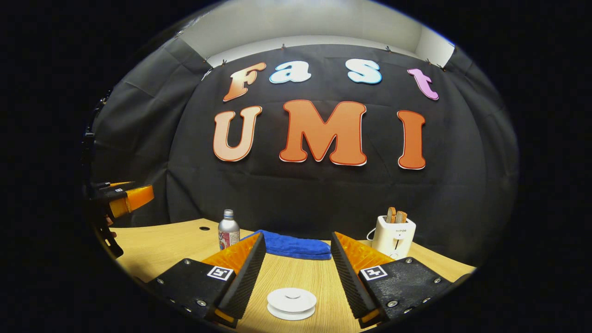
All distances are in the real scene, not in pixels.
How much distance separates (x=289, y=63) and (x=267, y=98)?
348mm

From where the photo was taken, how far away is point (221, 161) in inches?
26.69

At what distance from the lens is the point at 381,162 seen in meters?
0.540

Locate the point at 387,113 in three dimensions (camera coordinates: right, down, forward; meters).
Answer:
(0.402, -0.285, 0.516)

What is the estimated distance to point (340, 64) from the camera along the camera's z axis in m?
0.598

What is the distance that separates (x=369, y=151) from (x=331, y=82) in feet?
1.432

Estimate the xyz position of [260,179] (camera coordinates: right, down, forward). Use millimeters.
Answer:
(-167, 46, 660)

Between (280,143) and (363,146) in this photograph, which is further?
(280,143)

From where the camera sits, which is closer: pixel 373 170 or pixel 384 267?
pixel 384 267

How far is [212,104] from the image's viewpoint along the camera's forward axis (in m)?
0.726

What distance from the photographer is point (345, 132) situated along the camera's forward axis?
572 millimetres

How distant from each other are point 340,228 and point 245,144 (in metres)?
0.623

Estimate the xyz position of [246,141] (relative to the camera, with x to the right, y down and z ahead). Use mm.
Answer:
(-236, -156, 658)

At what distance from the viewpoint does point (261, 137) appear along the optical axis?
2.158ft

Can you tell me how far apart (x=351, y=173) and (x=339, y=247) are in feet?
1.661

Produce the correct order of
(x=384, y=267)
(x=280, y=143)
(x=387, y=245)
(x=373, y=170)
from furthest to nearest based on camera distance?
(x=280, y=143)
(x=373, y=170)
(x=387, y=245)
(x=384, y=267)

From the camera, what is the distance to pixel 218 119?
700mm

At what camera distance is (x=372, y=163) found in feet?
1.812

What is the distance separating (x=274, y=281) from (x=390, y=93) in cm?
95.2

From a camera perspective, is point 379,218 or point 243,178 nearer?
point 379,218

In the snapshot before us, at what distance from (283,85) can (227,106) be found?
353 mm

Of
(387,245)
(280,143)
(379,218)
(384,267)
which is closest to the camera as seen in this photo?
(384,267)

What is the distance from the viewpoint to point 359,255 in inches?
3.70
